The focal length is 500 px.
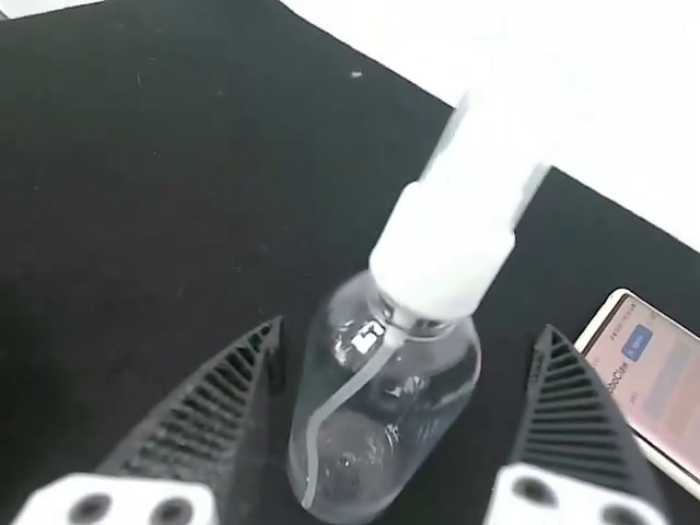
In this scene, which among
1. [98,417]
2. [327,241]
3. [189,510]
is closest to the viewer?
[189,510]

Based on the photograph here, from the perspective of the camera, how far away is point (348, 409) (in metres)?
0.12

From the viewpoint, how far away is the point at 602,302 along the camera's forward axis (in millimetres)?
249

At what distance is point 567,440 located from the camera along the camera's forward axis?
0.09 metres

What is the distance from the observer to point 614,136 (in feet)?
1.04

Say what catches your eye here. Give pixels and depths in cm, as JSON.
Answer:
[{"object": "topped bottle", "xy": [384, 416], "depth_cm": 11.4}, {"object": "phone", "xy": [646, 378], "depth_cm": 21.2}]

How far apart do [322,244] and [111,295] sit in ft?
0.31

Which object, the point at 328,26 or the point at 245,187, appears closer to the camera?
the point at 245,187

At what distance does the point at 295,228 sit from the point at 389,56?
8.23 inches

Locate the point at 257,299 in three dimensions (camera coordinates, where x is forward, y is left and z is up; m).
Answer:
(0.213, 0.037, -0.018)

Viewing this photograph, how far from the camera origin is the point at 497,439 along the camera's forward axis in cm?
18.9

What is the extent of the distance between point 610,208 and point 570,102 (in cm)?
7.5

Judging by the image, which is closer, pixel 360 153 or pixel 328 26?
pixel 360 153

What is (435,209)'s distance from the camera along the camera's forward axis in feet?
0.29

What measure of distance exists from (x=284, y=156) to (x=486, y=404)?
166 millimetres

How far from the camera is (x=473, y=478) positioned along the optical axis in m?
0.18

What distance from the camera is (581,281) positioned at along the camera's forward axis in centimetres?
25.6

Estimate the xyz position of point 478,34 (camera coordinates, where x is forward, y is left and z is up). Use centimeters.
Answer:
(34.4, -9.3, 15.4)
